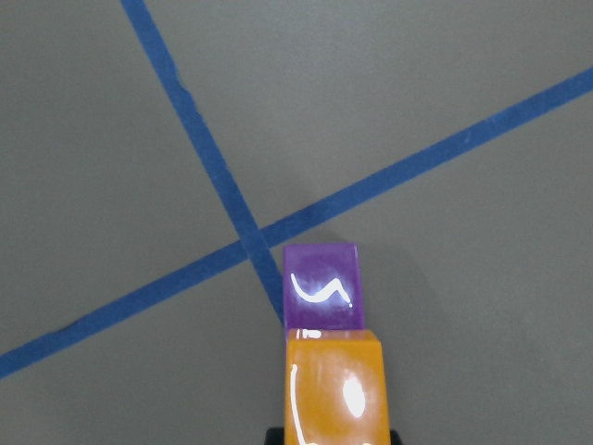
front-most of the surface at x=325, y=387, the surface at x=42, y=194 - The surface at x=325, y=387
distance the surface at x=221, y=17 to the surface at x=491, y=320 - 0.19 m
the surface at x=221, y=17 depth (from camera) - 0.20 m
